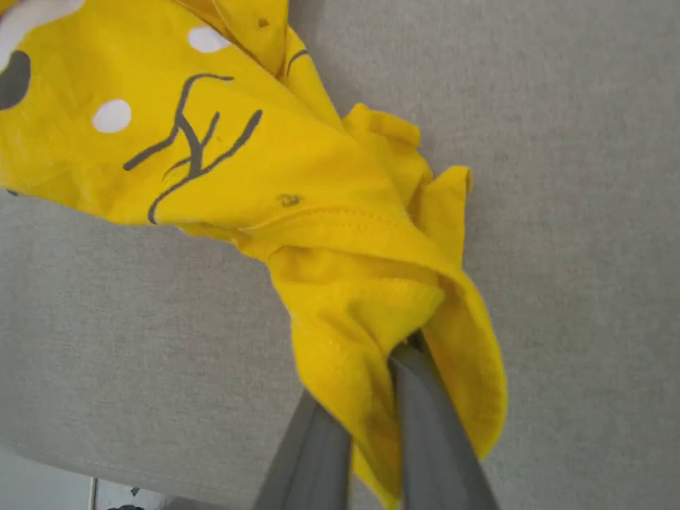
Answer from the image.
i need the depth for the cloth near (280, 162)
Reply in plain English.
It's about 9.9 centimeters away.
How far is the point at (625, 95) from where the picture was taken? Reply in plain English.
That's 14.9 centimeters.
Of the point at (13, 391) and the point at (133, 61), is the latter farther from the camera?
no
